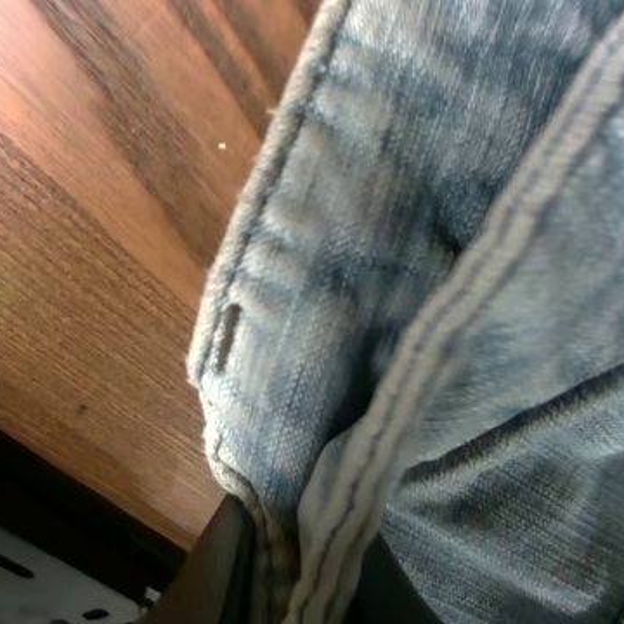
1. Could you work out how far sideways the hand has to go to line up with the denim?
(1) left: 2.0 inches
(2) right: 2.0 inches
2
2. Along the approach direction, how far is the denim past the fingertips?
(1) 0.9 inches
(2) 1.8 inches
2
